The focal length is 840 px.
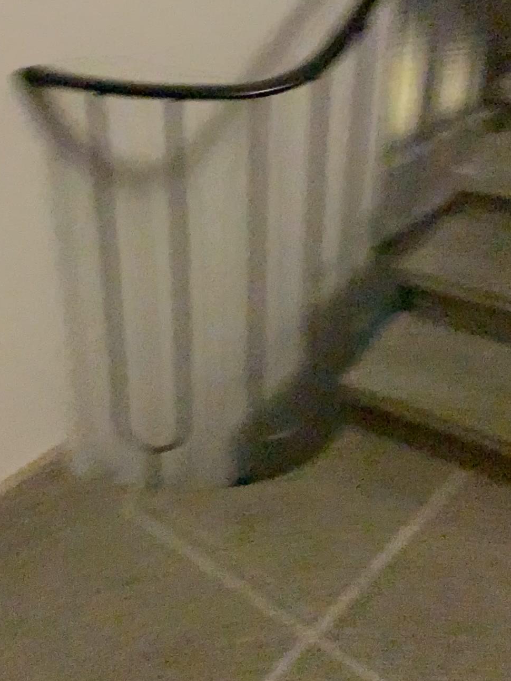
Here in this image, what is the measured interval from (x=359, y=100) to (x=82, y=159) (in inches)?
43.2

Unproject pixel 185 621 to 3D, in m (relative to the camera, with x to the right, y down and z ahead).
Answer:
(-0.13, 0.52, 1.61)

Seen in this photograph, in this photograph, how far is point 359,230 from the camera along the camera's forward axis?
9.27 ft

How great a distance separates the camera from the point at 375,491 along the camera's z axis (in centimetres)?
191

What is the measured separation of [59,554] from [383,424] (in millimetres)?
816

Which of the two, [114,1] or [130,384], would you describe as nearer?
[114,1]

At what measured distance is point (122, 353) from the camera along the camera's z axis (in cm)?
201

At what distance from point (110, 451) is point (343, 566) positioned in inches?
26.8

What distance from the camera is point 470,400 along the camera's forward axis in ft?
6.42

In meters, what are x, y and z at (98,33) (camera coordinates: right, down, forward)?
(-0.30, -0.60, 1.59)

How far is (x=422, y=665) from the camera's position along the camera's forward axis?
155 centimetres

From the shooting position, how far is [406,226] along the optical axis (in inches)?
99.9

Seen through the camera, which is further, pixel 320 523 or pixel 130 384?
pixel 130 384

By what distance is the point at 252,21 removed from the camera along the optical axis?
1948 millimetres

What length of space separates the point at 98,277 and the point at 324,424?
138 centimetres

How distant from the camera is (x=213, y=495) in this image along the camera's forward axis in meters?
1.89

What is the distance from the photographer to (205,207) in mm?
2048

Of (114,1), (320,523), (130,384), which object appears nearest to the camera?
(114,1)

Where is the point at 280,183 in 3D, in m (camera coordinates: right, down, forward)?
(0.07, -0.43, 2.27)

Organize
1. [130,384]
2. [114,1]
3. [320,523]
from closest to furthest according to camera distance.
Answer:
1. [114,1]
2. [320,523]
3. [130,384]

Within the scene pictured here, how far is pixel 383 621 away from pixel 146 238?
0.95 m

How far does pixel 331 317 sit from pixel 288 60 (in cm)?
97
